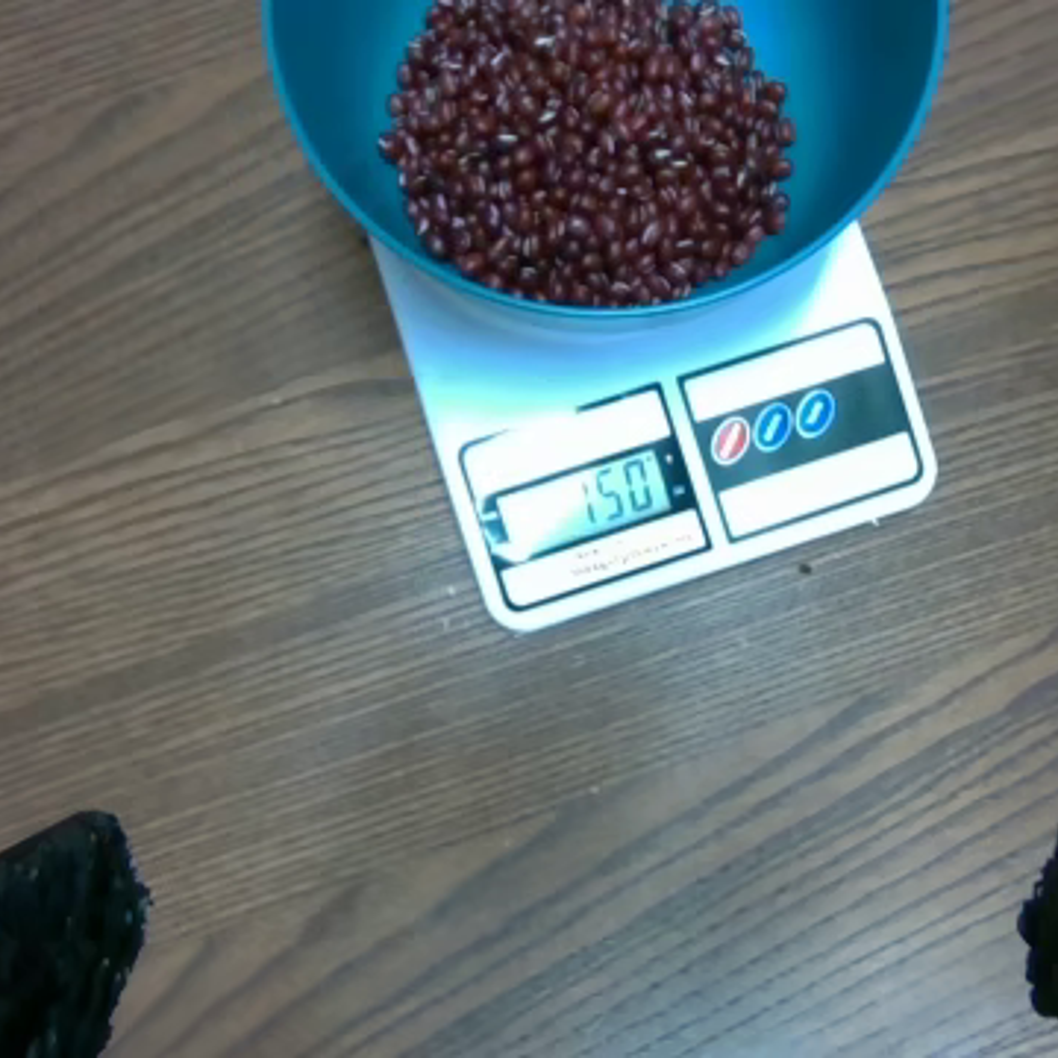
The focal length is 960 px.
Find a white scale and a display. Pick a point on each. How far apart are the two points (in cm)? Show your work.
White scale: pixel (665, 445), depth ≈ 30.3 cm
Display: pixel (606, 498), depth ≈ 30.3 cm
Difference across the image ≈ 2.5 cm
Depth difference = 30.3 - 30.3 = 0.0 cm
Total distance = sqrt(difference across the image^2 + depth difference^2) = sqrt(2.5^2 + 0.0^2) = 2.5 cm
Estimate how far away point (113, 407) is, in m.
0.321
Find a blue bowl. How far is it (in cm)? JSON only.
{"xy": [853, 48], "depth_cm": 27.1}
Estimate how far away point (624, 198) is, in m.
0.267
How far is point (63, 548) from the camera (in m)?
0.316
